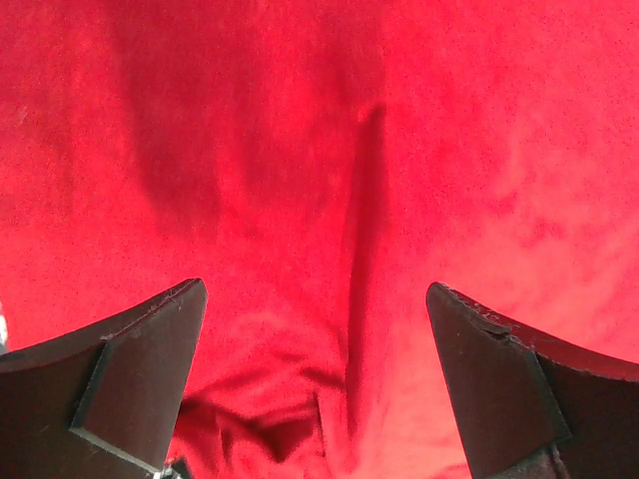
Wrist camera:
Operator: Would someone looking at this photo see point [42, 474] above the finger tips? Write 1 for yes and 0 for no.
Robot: 0
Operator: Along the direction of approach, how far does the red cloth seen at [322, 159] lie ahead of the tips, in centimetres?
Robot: around 5cm
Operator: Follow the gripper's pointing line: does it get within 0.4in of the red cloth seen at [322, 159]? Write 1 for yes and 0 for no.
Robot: 0
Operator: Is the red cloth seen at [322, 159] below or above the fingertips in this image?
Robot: above
